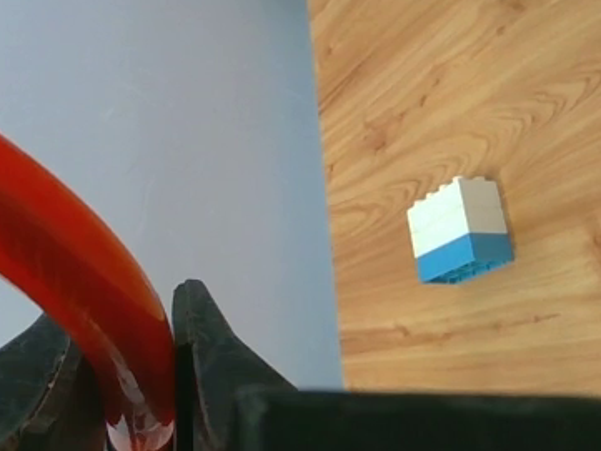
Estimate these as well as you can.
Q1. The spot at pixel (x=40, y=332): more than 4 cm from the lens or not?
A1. Yes

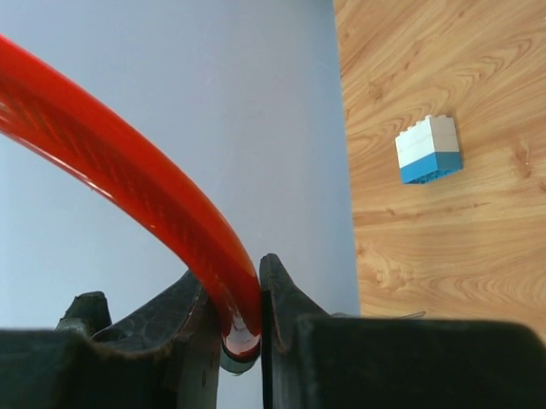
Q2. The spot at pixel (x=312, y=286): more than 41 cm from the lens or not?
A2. Yes

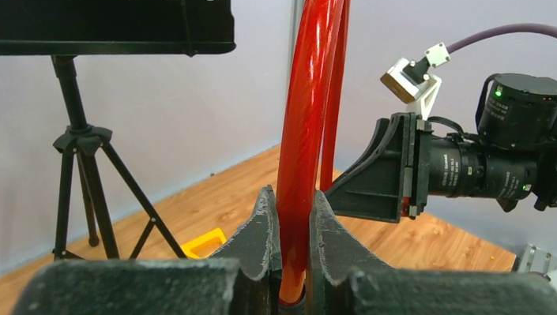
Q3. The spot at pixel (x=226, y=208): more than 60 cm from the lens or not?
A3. Yes

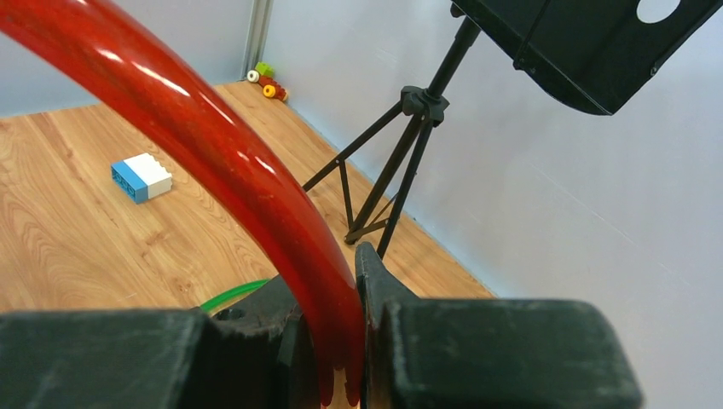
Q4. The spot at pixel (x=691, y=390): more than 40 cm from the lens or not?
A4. Yes

